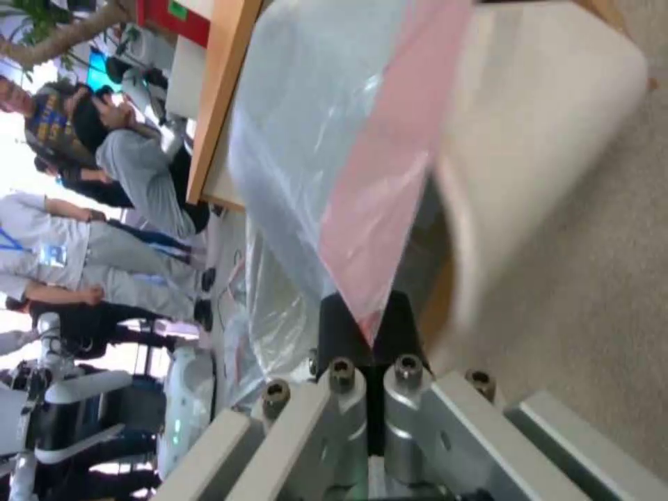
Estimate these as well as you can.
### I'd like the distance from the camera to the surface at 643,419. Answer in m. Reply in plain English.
The depth of the surface at 643,419 is 0.36 m.

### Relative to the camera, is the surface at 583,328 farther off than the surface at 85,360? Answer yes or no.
no

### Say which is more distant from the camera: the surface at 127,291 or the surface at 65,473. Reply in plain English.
Between the surface at 127,291 and the surface at 65,473, the greater distance from the camera belongs to the surface at 127,291.

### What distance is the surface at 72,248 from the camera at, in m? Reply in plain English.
From where the picture was taken, the surface at 72,248 is about 1.94 m away.

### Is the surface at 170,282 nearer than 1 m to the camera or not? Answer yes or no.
no

